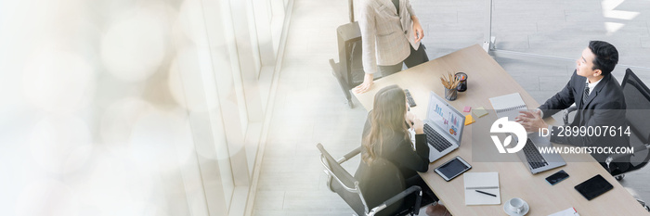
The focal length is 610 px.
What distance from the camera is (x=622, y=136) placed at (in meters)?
3.83

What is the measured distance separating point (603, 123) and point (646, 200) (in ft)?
3.14

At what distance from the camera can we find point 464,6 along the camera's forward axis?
657cm

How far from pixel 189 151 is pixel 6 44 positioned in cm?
158

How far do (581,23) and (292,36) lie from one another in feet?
9.60

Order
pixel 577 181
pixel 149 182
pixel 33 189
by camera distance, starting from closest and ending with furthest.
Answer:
pixel 33 189, pixel 149 182, pixel 577 181

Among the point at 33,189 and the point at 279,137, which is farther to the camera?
the point at 279,137

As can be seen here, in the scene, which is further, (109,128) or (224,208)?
(224,208)

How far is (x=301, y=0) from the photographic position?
6945 mm

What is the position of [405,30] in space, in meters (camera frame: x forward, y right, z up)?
(4.58, 0.60, 0.58)

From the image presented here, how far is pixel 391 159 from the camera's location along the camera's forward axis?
144 inches

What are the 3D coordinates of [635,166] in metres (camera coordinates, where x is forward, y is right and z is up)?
(3.92, 1.99, -0.38)

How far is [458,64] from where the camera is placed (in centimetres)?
456

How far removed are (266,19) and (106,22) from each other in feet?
11.2

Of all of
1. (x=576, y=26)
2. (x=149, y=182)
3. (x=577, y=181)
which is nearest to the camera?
(x=149, y=182)

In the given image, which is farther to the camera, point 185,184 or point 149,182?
point 185,184

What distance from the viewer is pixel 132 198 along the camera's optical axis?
237 cm

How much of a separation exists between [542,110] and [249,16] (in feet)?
7.70

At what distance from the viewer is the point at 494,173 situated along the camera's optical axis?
12.1 feet

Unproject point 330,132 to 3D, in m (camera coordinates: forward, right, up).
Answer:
(5.21, 0.04, -0.21)

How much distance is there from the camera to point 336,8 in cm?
674

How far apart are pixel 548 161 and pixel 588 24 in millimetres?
2960

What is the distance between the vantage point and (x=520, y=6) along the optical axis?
6.49 metres
